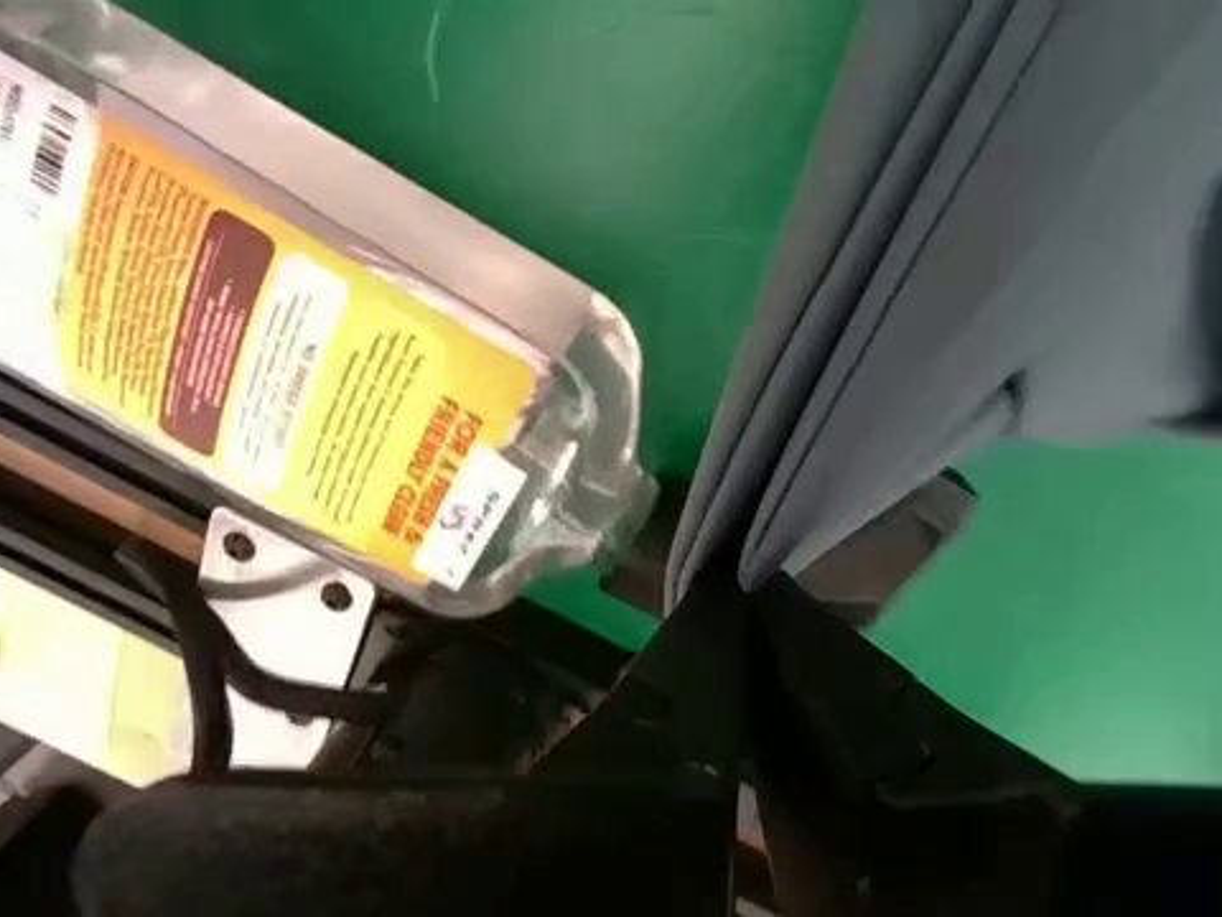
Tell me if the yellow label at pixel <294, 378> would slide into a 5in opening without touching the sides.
Yes.
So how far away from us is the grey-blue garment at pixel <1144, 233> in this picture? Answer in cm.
The camera is 15.4cm from the grey-blue garment at pixel <1144, 233>.
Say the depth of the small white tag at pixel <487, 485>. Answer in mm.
About 169mm from the camera.
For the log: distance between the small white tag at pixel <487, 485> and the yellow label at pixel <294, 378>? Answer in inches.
Around 1.7in.
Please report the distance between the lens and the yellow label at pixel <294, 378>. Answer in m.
I'd estimate 0.165m.
